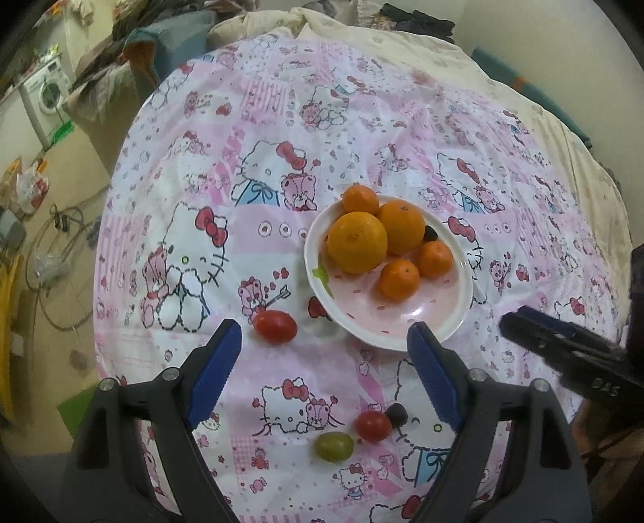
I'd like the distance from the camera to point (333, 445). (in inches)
In this image, the depth of point (333, 445) is roughly 6.3 inches.
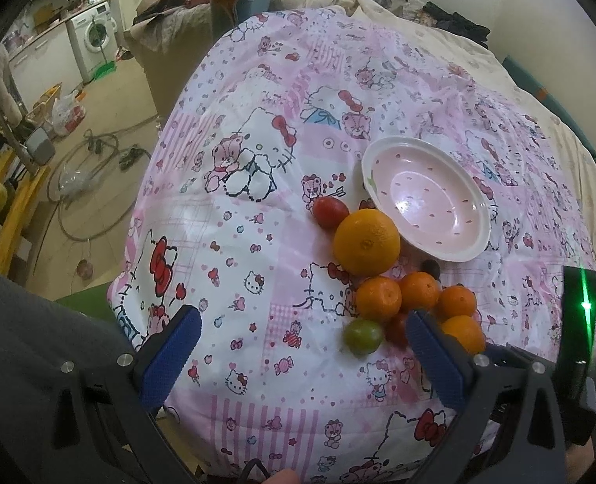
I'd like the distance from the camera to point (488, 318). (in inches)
In this image, the depth of point (488, 318) is roughly 8.3 inches.
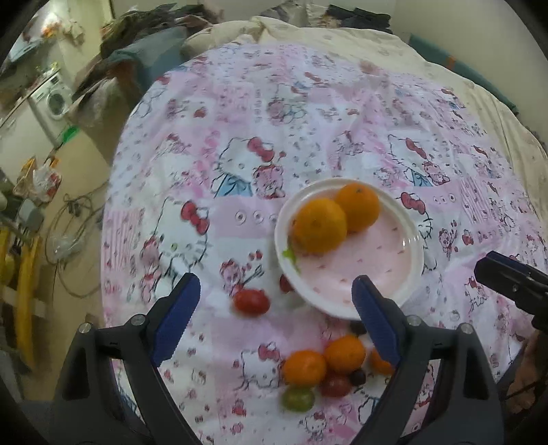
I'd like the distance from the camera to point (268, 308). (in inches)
In this image, the depth of point (268, 308) is roughly 8.2 inches.
